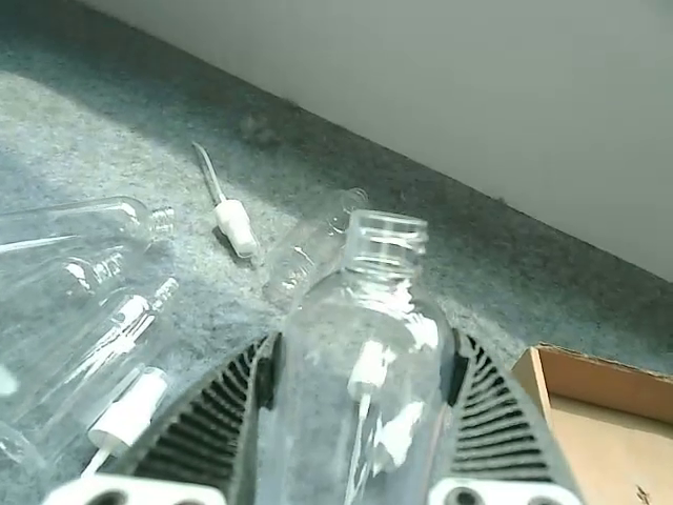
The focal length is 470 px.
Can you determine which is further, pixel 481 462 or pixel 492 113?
pixel 492 113

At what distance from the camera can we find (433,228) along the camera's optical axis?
1.411ft

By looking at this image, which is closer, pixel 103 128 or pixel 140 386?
pixel 140 386

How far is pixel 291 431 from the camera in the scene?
11.9 centimetres

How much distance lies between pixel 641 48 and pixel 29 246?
46.7 centimetres

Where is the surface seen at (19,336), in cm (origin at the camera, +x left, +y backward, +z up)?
(18.5, -26.6, -4.7)

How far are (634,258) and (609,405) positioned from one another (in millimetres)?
196

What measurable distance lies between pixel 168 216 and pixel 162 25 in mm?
332

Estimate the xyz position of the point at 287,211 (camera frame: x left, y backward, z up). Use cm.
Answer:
(5.2, -39.8, 3.5)

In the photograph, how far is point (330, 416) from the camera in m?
0.11

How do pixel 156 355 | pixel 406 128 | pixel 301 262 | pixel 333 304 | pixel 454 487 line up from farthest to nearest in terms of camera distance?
pixel 406 128
pixel 301 262
pixel 156 355
pixel 333 304
pixel 454 487

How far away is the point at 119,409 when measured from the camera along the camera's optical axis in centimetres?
23.5

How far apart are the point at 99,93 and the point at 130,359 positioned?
302 millimetres

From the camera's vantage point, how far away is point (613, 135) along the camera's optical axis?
412mm

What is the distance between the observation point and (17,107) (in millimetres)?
409

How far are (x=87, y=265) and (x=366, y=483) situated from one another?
26.4cm

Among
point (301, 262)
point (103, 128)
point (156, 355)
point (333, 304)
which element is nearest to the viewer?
point (333, 304)

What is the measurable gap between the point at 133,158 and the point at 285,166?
129 millimetres

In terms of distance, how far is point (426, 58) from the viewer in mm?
444

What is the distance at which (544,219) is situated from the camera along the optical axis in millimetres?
480

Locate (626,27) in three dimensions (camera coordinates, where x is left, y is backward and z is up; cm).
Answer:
(-21.4, -36.6, 17.4)

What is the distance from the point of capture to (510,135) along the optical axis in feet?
1.48

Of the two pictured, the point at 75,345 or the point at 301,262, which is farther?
the point at 301,262
